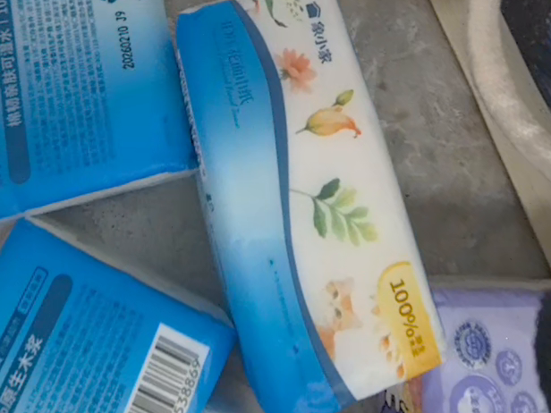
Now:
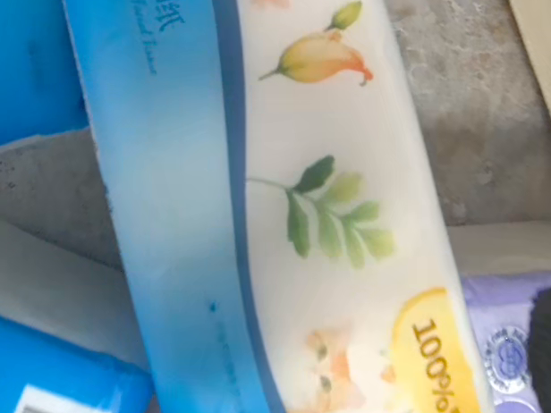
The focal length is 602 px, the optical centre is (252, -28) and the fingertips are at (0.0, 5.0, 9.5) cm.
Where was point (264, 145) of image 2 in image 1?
[299, 170]
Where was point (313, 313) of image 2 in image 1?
[329, 271]
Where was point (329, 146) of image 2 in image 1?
[337, 172]
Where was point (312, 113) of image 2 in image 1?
[326, 153]
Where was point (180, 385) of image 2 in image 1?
[252, 309]
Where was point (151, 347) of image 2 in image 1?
[236, 288]
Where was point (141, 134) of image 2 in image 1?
[231, 160]
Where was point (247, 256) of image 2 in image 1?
[290, 233]
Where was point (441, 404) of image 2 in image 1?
[409, 332]
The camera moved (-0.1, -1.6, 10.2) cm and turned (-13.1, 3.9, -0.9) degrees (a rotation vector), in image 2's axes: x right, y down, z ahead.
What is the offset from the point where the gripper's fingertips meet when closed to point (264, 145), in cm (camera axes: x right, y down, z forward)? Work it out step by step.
In image 1: (299, 170)
Lens distortion: small
Without the rotation = (299, 170) rotated by (13.1, -3.9, 0.9) degrees = (255, 26)
Parallax in y = 26 - 145 = -119 px
Pixels from centre = 26 - (-28) = 54 px
Depth = (focal length * move down - pixels from centre * move ahead) / parallax = (602 * (-1.6) - 54 * 10.2) / (-119) = (-963.2 - 550.8) / (-119) = -1514 / (-119) = 12.7 cm
Right of the camera: about 0.3 cm
Down from the camera: about 3.4 cm
Offset = (right, down, depth) - fingertips = (0.3, 3.4, 12.7) - (0.0, 5.0, 9.5) = (0.3, -1.6, 3.2) cm
If I closed now, would that point be between the fingertips? no
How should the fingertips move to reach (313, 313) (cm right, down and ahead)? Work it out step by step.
In image 1: (329, 271)
Lens distortion: small
Without the rotation = (329, 271) rotated by (13.1, -3.9, 0.9) degrees = (280, 114)
Parallax in y = 114 - 313 = -199 px
Pixels from centre = 114 - (-28) = 142 px
Depth = (focal length * move down - pixels from centre * move ahead) / parallax = (602 * (-1.6) - 142 * 10.2) / (-199) = (-963.2 - 1448.4) / (-199) = -2411.6 / (-199) = 12.1 cm
Right of the camera: about 1.2 cm
Down from the camera: about 6.4 cm
Offset = (right, down, depth) - fingertips = (1.2, 6.4, 12.1) - (0.0, 5.0, 9.5) = (1.2, 1.4, 2.6) cm
If I closed now, would that point be between the fingertips? no
